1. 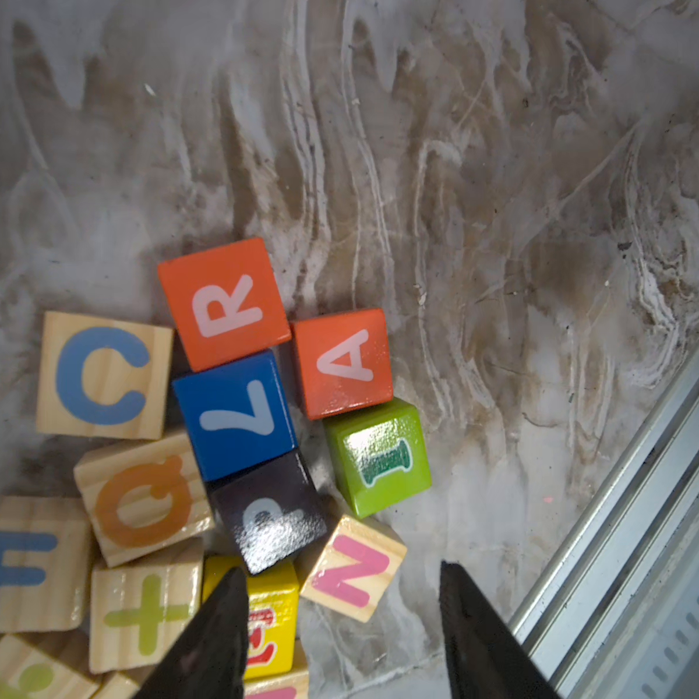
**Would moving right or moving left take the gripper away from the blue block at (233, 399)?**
right

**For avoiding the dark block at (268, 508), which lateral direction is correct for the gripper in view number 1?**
right

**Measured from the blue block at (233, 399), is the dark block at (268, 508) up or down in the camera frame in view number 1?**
down

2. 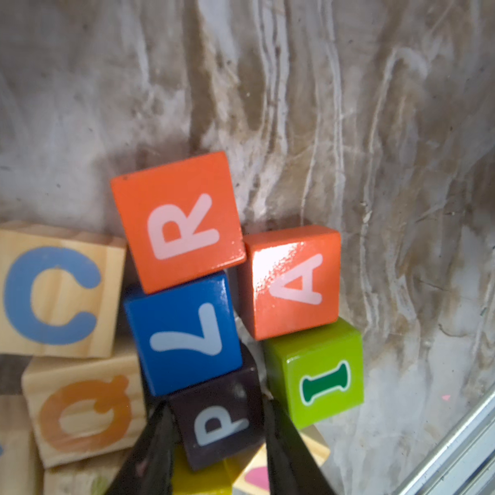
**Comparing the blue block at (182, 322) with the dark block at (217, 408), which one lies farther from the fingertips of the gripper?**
the blue block

